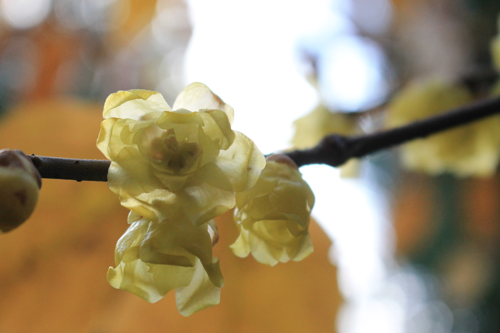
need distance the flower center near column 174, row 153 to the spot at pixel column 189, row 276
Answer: 18 mm
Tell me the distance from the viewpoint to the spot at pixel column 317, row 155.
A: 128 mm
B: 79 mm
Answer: B: 79 mm
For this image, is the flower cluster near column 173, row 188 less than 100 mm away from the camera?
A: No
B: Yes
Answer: B: Yes
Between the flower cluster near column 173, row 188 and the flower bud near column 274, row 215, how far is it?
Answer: 14 mm
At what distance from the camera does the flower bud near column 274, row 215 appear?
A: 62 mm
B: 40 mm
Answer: A: 62 mm
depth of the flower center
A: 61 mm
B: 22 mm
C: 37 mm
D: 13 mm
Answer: A: 61 mm
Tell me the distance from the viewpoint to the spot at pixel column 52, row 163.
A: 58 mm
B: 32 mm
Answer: A: 58 mm
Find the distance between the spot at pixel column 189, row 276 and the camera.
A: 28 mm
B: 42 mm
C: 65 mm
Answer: C: 65 mm
